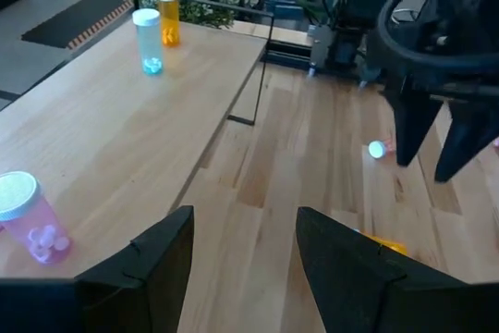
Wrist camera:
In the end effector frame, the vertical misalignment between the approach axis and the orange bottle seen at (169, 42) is 7.7cm up.
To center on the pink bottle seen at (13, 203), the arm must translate left.
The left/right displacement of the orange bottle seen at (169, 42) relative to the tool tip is 8.0cm to the left.
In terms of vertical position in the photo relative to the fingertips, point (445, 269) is further down.
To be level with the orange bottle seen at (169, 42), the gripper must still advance 31.3cm.
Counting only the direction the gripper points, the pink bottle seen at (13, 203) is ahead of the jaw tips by 3.1cm.
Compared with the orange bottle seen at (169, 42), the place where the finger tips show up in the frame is lower.
